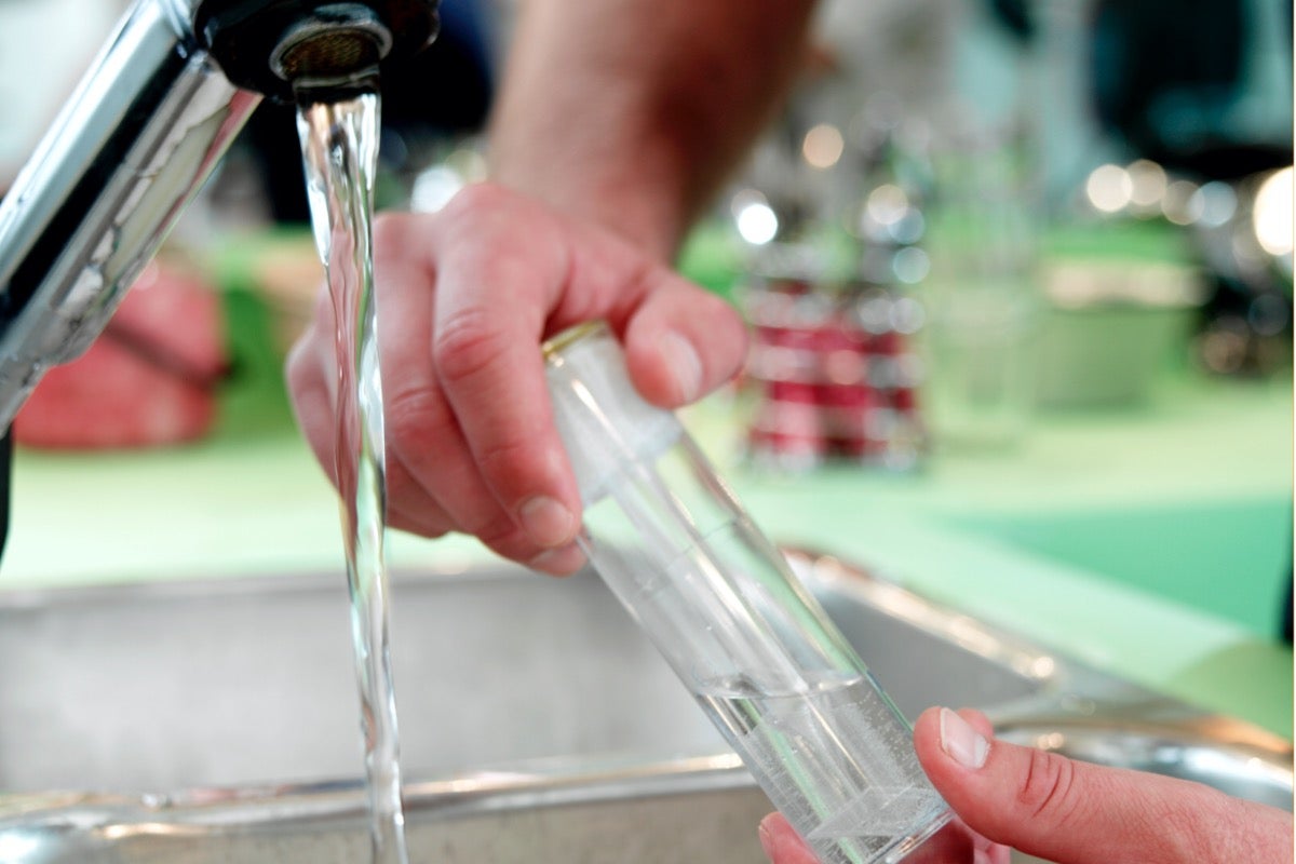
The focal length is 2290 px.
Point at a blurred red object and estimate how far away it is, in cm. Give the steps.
Location: (137, 372)
Edges: (26, 444), (218, 305)
Size in the image = sqrt((218 - 26)**2 + (444 - 305)**2) = 237 px
True size ~ 17.0 cm
Depth = focal length * true size / size in the image = 2290 * 17.0 / 237 = 164.3 cm
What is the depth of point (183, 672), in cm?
106.7
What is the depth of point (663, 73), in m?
1.09
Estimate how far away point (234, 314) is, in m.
1.88
